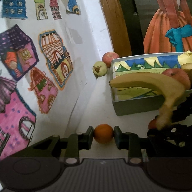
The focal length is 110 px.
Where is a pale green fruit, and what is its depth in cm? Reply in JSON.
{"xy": [100, 68], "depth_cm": 35.1}
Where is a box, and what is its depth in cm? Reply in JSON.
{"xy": [132, 103], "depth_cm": 18.8}
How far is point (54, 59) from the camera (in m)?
0.16
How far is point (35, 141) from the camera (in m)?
0.10
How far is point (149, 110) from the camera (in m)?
0.20
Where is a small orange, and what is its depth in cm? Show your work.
Location: (103, 133)
Edge pixels: (103, 124), (103, 144)
Size in pixels = 144 - 124 = 20 px
True size ~ 3.0 cm
Distance = focal length * true size / size in pixels = 110 * 3.0 / 20 = 16.5 cm
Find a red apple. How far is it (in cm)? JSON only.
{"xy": [110, 56], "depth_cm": 39.5}
